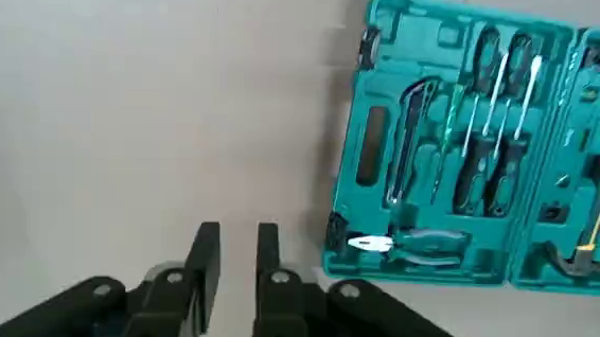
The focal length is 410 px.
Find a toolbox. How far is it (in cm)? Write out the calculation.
Pixel: (469, 179)
Edges: (460, 283), (479, 8)
Apparent size = √((479 − 460)² + (283 − 8)²) = 276 px
Physical size ≈ 35.8 cm
Distance = focal length × physical size ÷ apparent size = 410 × 35.8 ÷ 276 = 53.2 cm
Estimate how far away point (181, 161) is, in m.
0.507
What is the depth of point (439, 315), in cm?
59.2
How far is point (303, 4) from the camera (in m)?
0.481
